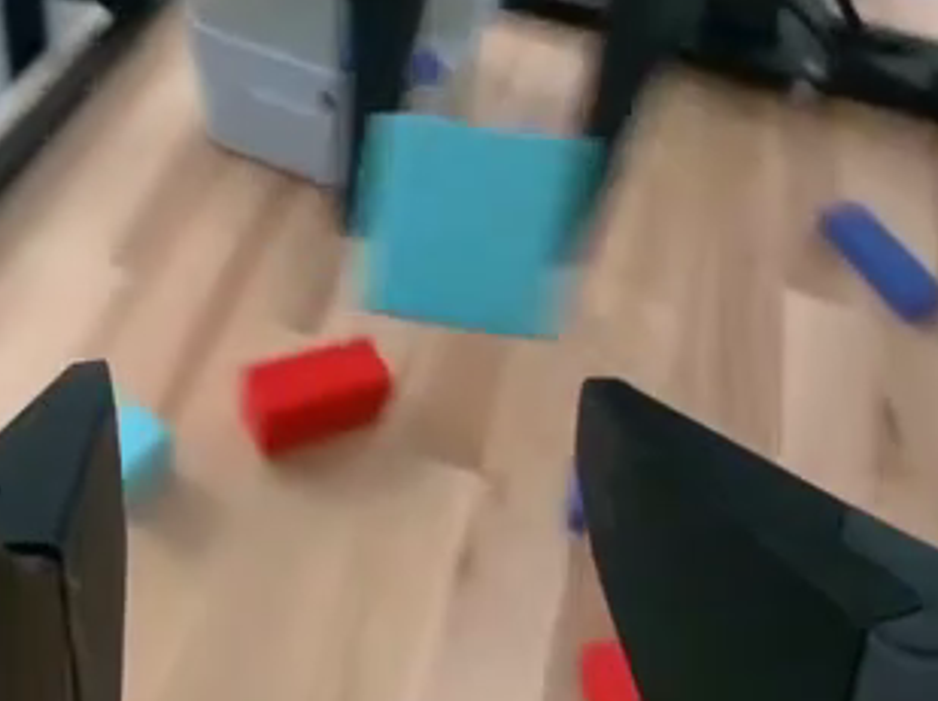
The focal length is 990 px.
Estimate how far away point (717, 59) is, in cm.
65.6
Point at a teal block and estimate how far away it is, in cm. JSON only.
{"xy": [469, 226], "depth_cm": 13.9}
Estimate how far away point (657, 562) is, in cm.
8.4
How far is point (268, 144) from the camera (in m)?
0.54
